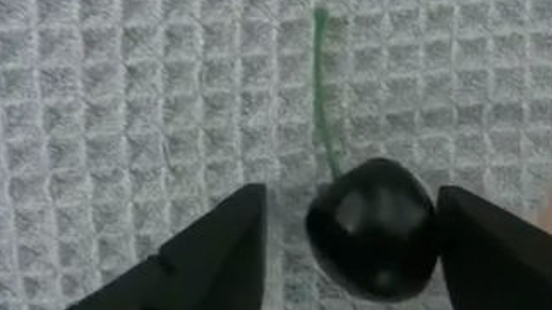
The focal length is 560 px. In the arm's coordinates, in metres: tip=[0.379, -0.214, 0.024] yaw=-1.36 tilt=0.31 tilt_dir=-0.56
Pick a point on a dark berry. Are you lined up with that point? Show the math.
Dark berry: pixel (374, 225)
Where the gripper would land: (354, 205)
Offset right in the picture ≈ 0.000 m
Offset up in the picture ≈ -0.001 m
Picture right, in the arm's axes = (cos(yaw), sin(yaw)) = (cos(-1.36), sin(-1.36)) = (0.209, -0.978)
Picture up, in the arm's axes = (-sin(yaw), cos(yaw)) = (0.978, 0.209)
Move = offset right × picture right + offset up × picture up = 0.000 × (0.209, -0.978) + (-0.001) × (0.978, 0.209) = (-0.001, 0.000) m
New position = tip + move = (0.379, -0.214) + (-0.001, 0.000) = (0.378, -0.214) m
Length of the move = √((-0.001)² + 0.000²) = 0.001 m
Lined up (within 0.02 m)? 0.001 < 0.02, so yes
